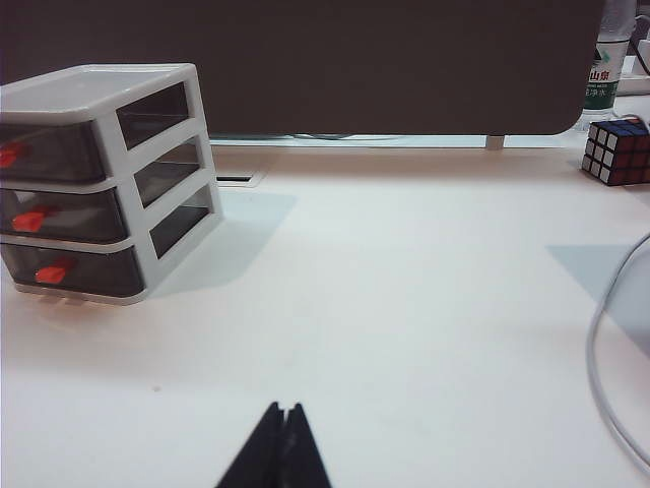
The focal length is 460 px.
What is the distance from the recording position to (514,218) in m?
0.48

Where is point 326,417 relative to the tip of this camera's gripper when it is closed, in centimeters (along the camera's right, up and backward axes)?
(0.6, -6.7, -17.9)

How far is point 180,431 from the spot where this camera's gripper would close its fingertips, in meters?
0.20

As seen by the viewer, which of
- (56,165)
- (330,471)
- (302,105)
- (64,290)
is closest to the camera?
(330,471)

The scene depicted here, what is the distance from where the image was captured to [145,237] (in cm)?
37.1

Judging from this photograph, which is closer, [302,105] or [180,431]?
[180,431]

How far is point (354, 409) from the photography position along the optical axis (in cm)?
27.9

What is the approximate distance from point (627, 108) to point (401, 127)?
425mm

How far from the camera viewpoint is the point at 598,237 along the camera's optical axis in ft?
1.45

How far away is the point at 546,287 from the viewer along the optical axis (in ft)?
1.24

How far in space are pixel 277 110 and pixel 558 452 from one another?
55.9cm

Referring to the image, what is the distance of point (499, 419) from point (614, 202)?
347mm

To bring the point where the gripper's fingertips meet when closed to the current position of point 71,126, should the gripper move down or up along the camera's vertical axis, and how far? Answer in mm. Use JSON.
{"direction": "up", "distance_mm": 112}

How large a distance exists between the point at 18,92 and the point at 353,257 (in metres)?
0.30

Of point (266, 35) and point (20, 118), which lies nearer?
point (20, 118)

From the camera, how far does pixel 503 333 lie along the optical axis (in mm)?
332

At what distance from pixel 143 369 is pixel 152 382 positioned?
0.02 m

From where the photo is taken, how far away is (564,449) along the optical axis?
25.2 cm

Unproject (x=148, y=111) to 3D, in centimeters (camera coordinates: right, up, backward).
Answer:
(-15.5, 11.1, -39.4)

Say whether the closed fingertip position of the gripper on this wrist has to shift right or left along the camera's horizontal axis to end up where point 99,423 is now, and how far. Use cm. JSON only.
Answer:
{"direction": "left", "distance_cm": 13.0}

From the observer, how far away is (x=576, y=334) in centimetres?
32.8

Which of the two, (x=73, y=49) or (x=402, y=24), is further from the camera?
(x=73, y=49)

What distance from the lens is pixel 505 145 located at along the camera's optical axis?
670mm

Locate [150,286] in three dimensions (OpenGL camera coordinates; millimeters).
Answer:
(-149, -36, -383)

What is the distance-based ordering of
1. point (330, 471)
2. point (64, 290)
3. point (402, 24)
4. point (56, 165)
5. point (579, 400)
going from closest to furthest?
point (330, 471)
point (579, 400)
point (56, 165)
point (64, 290)
point (402, 24)

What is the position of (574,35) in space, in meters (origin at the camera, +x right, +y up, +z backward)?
(0.294, 0.250, -0.559)

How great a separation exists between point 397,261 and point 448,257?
0.05m
